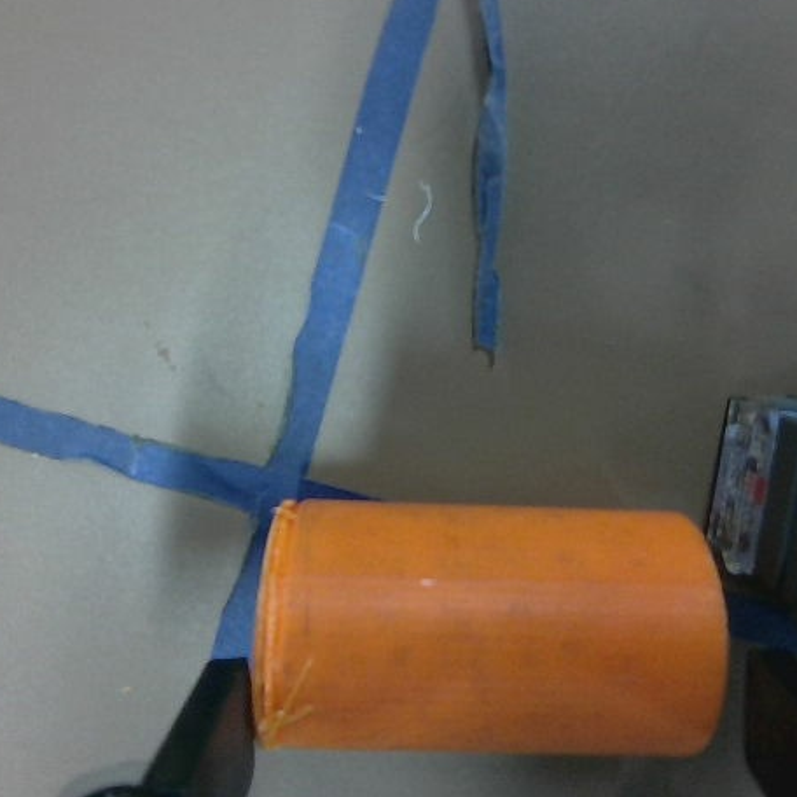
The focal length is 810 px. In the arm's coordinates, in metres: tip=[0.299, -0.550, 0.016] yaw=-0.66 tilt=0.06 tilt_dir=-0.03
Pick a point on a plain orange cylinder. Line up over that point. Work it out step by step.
Plain orange cylinder: pixel (495, 630)
Spot straight below the gripper: (490, 673)
Error right in the picture ≈ -0.001 m
Error up in the picture ≈ 0.017 m
Picture right, in the arm's axes = (cos(yaw), sin(yaw)) = (cos(-0.66), sin(-0.66)) = (0.790, -0.613)
Picture up, in the arm's axes = (-sin(yaw), cos(yaw)) = (0.613, 0.790)
Move = error right × picture right + error up × picture up = -0.001 × (0.790, -0.613) + 0.017 × (0.613, 0.790) = (0.010, 0.014) m
Target = tip + move = (0.299, -0.550) + (0.010, 0.014) = (0.309, -0.536) m
Length of the move = √(0.010² + 0.014²) = 0.017 m
Already lined up (within 0.02 m)? 0.017 < 0.02, so yes
